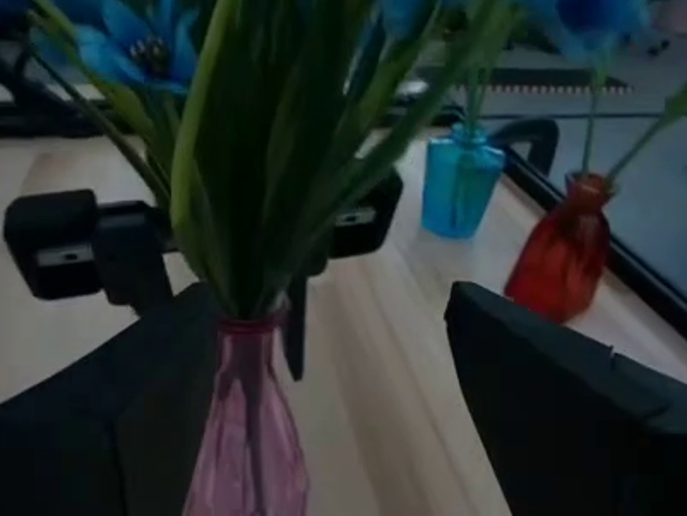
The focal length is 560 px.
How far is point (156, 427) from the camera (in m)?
0.069
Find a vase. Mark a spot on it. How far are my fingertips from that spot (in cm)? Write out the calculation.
Where the fingertips would meet: pixel (340, 303), depth ≈ 10.9 cm
Vase: pixel (557, 273), depth ≈ 41.4 cm
Forward = object depth − fingertip depth = 41.4 − 10.9 = 30.5 cm
Right of the fingertips ≈ 19.2 cm
Down from the fingertips ≈ 3.0 cm
Distance = √(forward² + right² + down²) = √(30.5² + 19.2² + 3.0²) = 36.2 cm
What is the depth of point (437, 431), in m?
0.333
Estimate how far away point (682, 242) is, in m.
2.034
